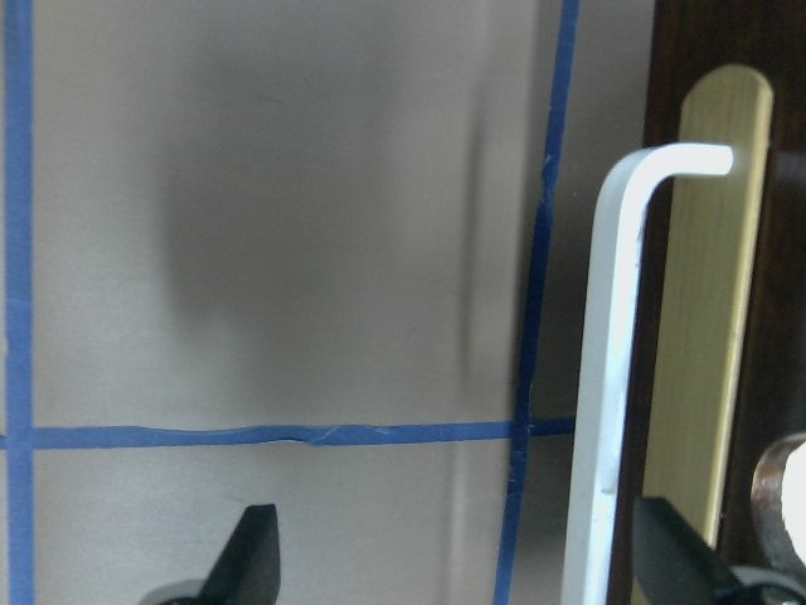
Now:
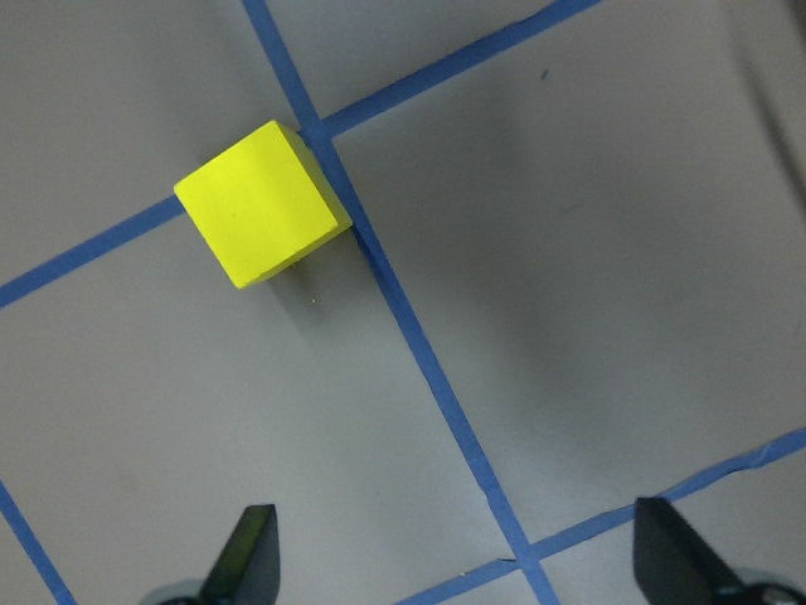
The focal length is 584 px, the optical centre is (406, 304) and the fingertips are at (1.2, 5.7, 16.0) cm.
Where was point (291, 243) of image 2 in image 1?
out of view
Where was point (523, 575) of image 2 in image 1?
[5, 458]
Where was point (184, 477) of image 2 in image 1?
out of view
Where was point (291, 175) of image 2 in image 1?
out of view
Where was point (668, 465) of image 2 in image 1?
[232, 407]
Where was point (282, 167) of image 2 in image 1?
out of view
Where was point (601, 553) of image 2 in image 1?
[110, 469]
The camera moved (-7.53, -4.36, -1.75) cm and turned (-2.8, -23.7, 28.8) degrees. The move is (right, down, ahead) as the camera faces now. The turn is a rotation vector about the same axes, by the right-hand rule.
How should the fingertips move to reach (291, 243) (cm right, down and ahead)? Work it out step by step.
In image 1: out of view, so can't triangulate
Depth ≈ 24.1 cm
Right of the camera = (x - centre x) * depth / focal length = (291 - 406) * 24.1 / 584 = -4.7 cm
Down from the camera = (y - centre y) * depth / focal length = (243 - 304) * 24.1 / 584 = -2.5 cm
From the fingertips = (right, down, depth) - fingertips = (-4.7, -2.5, 24.1) - (1.2, 5.7, 16.0) = (-5.9, -8.2, 8.1) cm
Between the fingers? no
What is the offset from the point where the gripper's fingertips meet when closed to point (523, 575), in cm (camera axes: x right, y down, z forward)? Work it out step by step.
In image 1: (5, 458)
Lens distortion: small
Corrected for the turn = (5, 458) rotated by (2.8, 23.7, -28.8) degrees = (382, 503)
Shift in x = 382 - 523 = -141 px
Pixels from centre = 382 - 406 = -24 px
Depth = (focal length * move right - pixels from centre * move ahead) / shift = (584 * (-7.53) - (-24) * (-1.75)) / (-141) = (-4397.52 - 42) / (-141) = -4439.52 / (-141) = 31.5 cm
Right of the camera = (x - centre x) * depth / focal length = (523 - 406) * 31.5 / 584 = 6.3 cm
Down from the camera = (y - centre y) * depth / focal length = (575 - 304) * 31.5 / 584 = 14.6 cm
From the fingertips = (right, down, depth) - fingertips = (6.3, 14.6, 31.5) - (1.2, 5.7, 16.0) = (5.1, 8.9, 15.5) cm
Between the fingers? no
